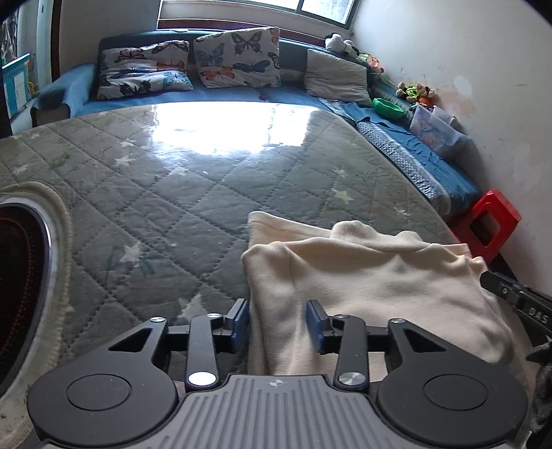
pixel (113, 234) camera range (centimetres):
19.1
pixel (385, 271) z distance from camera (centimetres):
20.9
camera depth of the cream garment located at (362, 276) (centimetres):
20.0
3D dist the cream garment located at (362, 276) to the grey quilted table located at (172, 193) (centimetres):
19.4
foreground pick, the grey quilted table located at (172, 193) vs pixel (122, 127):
grey quilted table located at (172, 193)
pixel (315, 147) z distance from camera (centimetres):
36.9
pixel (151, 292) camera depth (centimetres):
17.0
